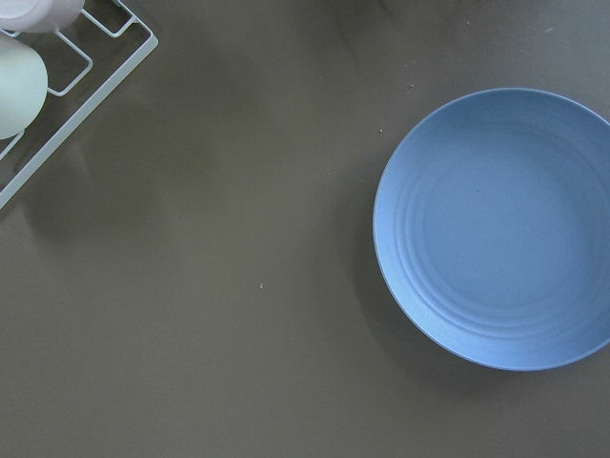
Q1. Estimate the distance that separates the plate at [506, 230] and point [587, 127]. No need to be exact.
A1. 11 cm.

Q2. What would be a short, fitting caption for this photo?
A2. Dishware on a grey countertop

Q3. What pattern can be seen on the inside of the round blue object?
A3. It has faint concentric rings running around it near the rim.

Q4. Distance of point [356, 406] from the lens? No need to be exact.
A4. 37 cm.

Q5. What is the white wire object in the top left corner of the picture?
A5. A dish rack

